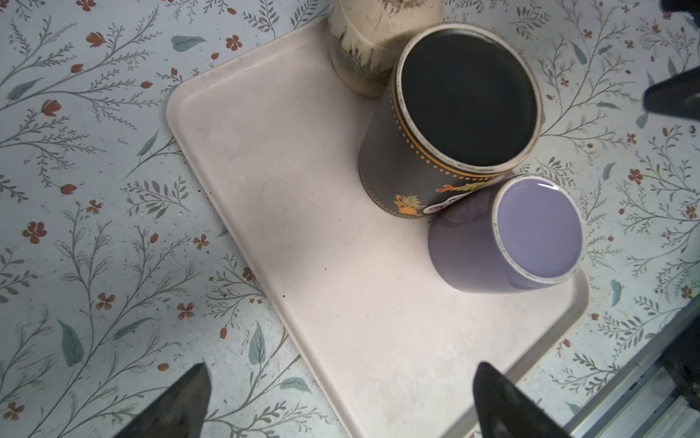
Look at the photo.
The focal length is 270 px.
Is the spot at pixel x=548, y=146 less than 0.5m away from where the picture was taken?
yes
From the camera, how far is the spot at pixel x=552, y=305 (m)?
Roughly 0.283m.
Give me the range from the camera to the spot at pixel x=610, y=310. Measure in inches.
The camera is 11.7in from the spot at pixel x=610, y=310.
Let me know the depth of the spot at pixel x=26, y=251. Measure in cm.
I'd say 21.2cm.
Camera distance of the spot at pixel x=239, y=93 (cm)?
26.9cm.
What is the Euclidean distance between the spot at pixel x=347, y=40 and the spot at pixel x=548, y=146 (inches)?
10.1in or so.
